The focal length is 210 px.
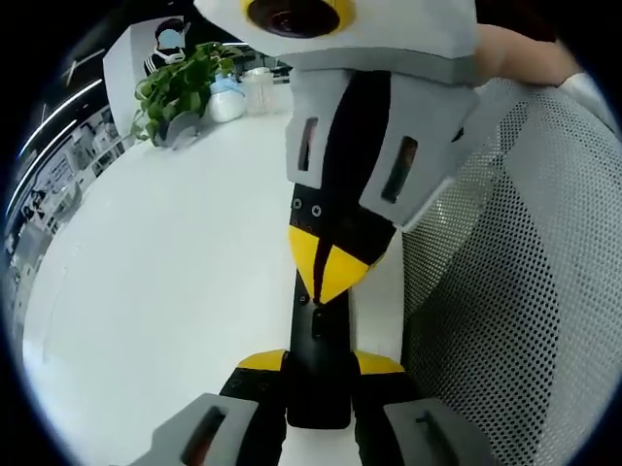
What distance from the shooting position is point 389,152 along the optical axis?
6.8cm

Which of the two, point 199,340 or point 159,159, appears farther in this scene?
point 159,159

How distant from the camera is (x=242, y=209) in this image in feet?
0.696

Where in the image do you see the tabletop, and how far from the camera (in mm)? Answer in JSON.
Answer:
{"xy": [165, 281], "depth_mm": 156}

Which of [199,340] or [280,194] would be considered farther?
[280,194]

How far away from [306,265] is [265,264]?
0.210 feet

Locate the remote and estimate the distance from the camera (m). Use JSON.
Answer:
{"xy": [321, 335], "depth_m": 0.114}

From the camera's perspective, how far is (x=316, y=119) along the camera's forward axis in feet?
0.271

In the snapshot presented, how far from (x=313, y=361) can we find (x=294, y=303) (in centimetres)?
4.7

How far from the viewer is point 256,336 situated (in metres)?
0.131

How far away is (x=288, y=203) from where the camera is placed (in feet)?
0.706

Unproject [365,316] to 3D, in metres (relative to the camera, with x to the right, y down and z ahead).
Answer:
(0.032, 0.049, 0.140)

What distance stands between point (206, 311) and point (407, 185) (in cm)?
16.1

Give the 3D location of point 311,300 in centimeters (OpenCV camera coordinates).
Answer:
(-0.7, 3.5, 13.7)

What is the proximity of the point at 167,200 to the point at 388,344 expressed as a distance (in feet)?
1.070

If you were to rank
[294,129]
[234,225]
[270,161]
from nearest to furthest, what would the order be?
[294,129]
[234,225]
[270,161]

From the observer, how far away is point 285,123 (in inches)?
15.45

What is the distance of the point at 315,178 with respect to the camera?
94mm

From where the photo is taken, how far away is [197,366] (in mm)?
113
